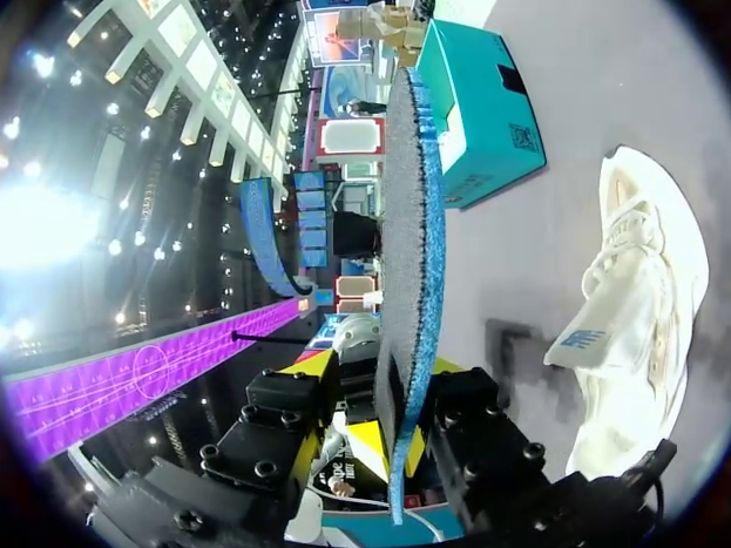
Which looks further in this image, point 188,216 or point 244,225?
point 244,225

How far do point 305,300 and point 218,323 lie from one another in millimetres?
3023

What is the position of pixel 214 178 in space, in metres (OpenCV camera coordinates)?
(-4.469, -2.711, 5.931)

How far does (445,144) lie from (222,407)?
8.660 m

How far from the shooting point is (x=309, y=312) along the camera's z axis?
8.293 m

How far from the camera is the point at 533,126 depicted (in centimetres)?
25.6

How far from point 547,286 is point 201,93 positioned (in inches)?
304.69

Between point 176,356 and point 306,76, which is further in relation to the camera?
point 306,76

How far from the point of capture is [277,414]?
0.069 m

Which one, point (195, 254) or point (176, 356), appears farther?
point (195, 254)

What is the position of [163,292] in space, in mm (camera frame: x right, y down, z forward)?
(-4953, 542, 4614)

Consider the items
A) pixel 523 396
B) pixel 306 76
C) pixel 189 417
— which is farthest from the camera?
pixel 306 76

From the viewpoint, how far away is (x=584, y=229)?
0.691 ft

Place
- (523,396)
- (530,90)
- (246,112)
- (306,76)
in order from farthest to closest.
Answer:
(306,76), (246,112), (523,396), (530,90)

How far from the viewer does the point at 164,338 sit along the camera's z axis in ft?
14.403

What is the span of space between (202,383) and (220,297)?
9.062 ft

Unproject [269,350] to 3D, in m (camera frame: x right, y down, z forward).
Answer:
(-3.231, 2.588, 7.668)

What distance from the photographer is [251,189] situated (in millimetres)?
6923

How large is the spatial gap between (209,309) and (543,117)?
798.6 centimetres

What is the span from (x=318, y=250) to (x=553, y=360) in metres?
7.791

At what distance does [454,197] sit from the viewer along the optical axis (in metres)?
0.499

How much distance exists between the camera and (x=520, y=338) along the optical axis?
0.362m

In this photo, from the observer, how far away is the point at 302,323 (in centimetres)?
826.7
